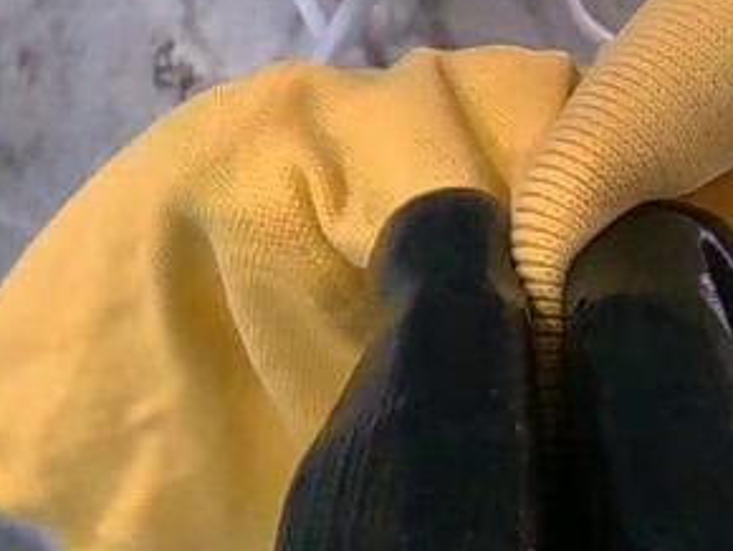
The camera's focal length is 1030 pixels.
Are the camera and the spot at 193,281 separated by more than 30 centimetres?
no
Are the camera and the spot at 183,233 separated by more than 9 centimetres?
yes
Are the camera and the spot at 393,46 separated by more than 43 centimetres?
yes
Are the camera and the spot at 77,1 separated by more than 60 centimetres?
yes
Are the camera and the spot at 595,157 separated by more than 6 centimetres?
yes
